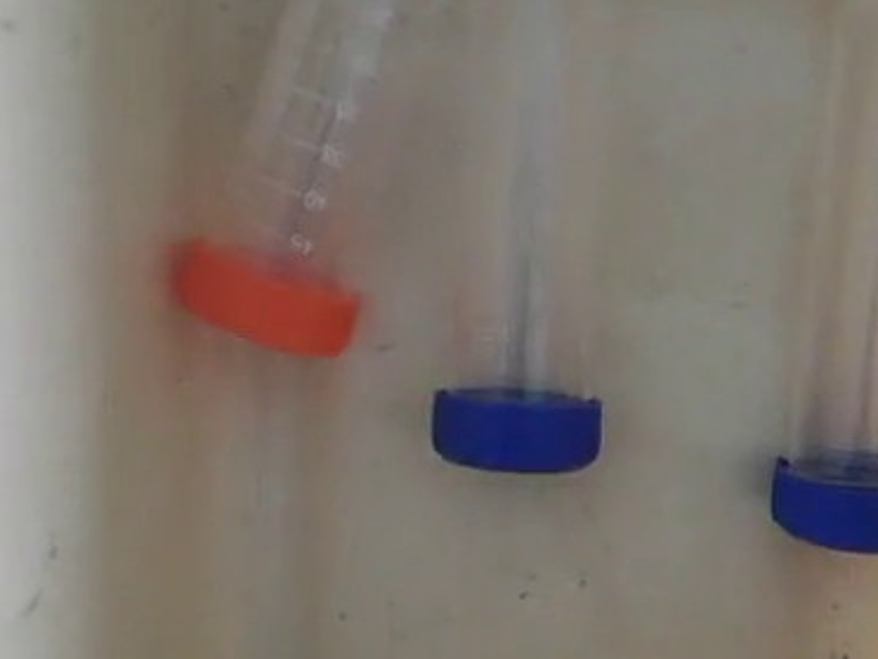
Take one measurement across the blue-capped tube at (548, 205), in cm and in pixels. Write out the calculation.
True size ~ 2.9 cm
Edges: (462, 203), (599, 207)
Size in pixels = sqrt((599 - 462)**2 + (207 - 203)**2) = 137 px
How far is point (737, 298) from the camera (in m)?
0.250
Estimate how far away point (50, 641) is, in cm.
19.0
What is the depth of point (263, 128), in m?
0.242
